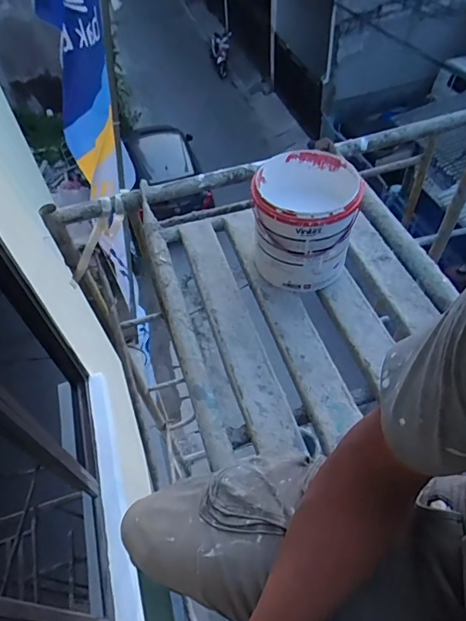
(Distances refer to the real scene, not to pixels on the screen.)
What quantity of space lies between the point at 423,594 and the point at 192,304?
21.86 inches

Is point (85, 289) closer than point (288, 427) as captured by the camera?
No

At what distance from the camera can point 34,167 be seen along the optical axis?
2.153 m

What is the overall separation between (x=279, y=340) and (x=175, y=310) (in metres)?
0.204

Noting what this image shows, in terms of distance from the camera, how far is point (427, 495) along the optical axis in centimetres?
47.2

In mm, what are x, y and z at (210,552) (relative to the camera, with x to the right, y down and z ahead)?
(-25, 276, 497)

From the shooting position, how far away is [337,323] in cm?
79.1

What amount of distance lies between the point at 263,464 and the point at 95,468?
1.601 m

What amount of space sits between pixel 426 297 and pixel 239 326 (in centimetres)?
36.0

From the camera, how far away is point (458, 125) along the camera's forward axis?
4.089 ft

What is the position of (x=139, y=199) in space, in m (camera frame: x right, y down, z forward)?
(-0.225, -0.265, 1.043)

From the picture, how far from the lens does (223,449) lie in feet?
2.191

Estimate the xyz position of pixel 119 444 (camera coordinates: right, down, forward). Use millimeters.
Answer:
(-519, 612, 1995)

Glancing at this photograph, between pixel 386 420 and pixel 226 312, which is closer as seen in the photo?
pixel 386 420

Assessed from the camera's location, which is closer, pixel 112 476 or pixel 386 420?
pixel 386 420

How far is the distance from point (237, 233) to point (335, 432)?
471mm

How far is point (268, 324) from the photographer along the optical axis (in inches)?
31.36

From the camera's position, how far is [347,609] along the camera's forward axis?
1.441 feet

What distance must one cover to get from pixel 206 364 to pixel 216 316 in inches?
3.84

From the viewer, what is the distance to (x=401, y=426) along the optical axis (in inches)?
14.35

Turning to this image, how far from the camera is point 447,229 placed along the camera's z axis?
5.306 ft

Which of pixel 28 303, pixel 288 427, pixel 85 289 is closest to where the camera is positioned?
pixel 288 427

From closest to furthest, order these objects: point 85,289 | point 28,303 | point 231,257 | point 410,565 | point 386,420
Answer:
point 386,420 → point 410,565 → point 231,257 → point 85,289 → point 28,303
